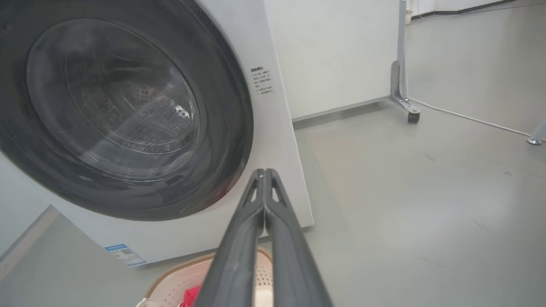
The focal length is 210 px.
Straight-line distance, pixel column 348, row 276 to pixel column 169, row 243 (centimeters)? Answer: 48.4 cm
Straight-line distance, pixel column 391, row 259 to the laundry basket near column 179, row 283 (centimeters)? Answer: 50.8 cm
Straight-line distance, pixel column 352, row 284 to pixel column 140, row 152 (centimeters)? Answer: 56.7 cm
